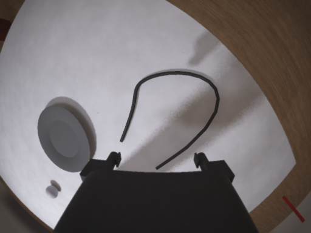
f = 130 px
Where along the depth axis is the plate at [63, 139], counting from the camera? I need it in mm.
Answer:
about 237 mm
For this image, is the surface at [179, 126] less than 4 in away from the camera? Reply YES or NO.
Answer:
NO
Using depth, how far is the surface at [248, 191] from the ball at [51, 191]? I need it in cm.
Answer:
about 56 cm
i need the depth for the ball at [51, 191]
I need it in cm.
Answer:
about 26 cm
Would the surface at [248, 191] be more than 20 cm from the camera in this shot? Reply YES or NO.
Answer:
YES
